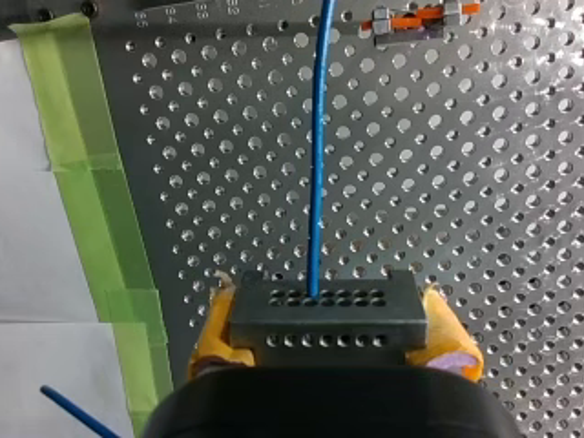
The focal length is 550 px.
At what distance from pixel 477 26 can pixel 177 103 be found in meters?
0.196

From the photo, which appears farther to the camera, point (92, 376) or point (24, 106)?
point (92, 376)

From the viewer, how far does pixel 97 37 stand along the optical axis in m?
0.366

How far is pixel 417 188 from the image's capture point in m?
0.369

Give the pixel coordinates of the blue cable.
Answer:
(320, 145)

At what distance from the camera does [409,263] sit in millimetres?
386

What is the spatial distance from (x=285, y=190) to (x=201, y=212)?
6.3cm

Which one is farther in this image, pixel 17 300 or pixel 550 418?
pixel 17 300

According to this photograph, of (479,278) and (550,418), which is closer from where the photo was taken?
(479,278)

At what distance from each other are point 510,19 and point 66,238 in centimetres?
33.6

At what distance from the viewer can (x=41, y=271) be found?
0.425 m

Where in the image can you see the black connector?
(327, 333)

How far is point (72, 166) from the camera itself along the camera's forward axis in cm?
39.5

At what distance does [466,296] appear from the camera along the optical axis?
38.8 centimetres

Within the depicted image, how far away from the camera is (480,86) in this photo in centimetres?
34.4

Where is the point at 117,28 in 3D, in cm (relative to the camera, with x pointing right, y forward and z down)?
(-11.1, 36.2, -12.2)

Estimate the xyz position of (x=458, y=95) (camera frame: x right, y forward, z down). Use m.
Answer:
(0.106, 0.347, -0.078)

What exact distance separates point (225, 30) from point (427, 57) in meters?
0.129

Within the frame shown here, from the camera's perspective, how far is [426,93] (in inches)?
13.76
